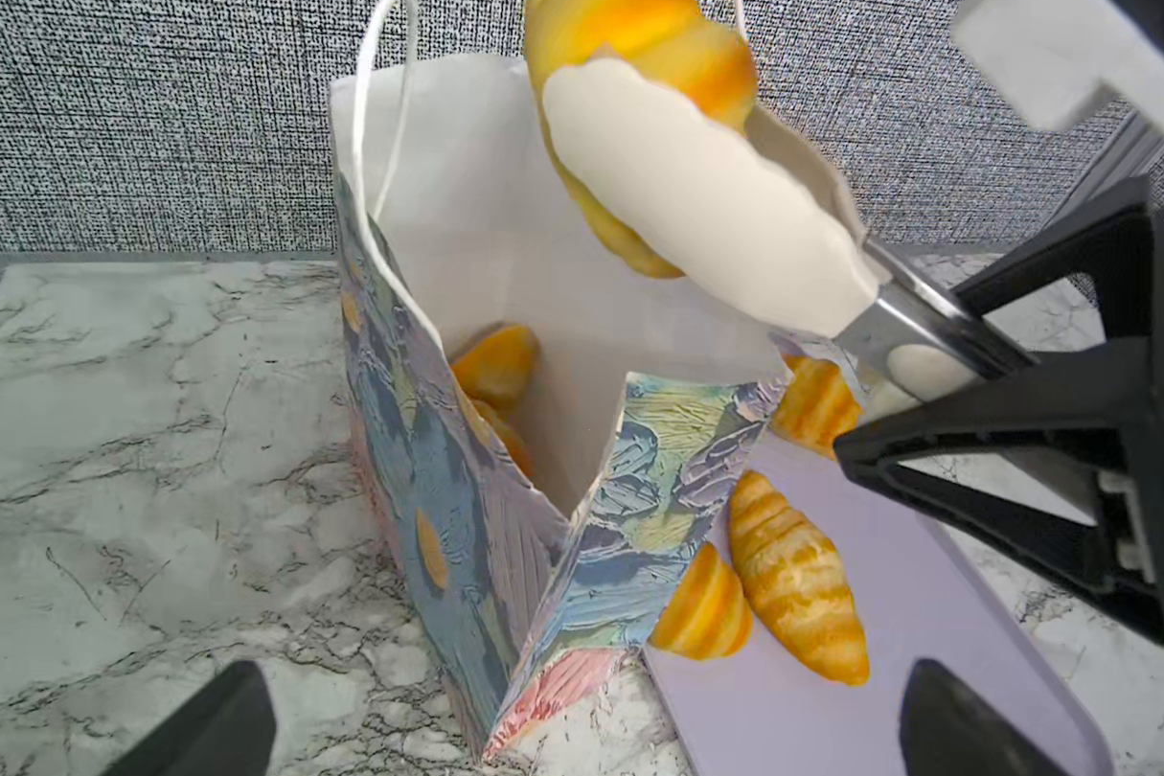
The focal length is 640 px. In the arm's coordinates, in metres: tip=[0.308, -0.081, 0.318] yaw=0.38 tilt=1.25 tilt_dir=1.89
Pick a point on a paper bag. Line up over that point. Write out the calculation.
Paper bag: pixel (497, 536)
Going straight down, the gripper lands: below the image
Offset right in the image: about -0.006 m
Offset up in the image: about 0.081 m
Image right, in the arm's axes = (cos(yaw), sin(yaw)) = (cos(0.38), sin(0.38)) = (0.929, 0.371)
Image up, in the arm's axes = (-sin(yaw), cos(yaw)) = (-0.371, 0.929)
Move = offset right * image right + offset up * image up = -0.006 * (0.929, 0.371) + 0.081 * (-0.371, 0.929) = (-0.036, 0.073) m
Target = tip + move = (0.308, -0.081) + (-0.036, 0.073) = (0.272, -0.008) m
Length of the move = sqrt((-0.036)^2 + 0.073^2) = 0.081 m
Lined up before moving (within 0.02 m)? 0.081 >= 0.02, so no
